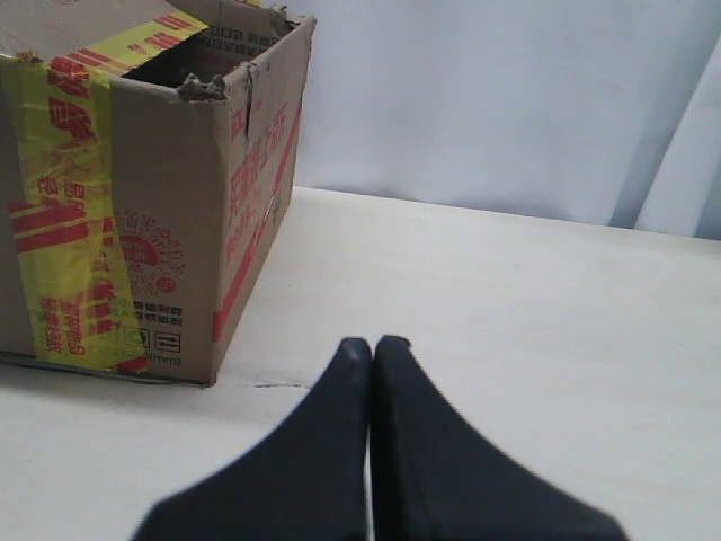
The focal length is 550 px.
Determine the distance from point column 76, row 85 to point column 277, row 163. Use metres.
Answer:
0.228 metres
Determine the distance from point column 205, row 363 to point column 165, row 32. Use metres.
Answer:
0.286 metres
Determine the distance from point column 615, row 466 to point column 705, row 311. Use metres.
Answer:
0.259 metres
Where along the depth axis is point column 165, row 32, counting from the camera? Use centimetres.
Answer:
47.6 centimetres
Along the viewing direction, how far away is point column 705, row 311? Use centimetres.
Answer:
54.6 centimetres
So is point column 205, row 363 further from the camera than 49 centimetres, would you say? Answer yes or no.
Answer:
No
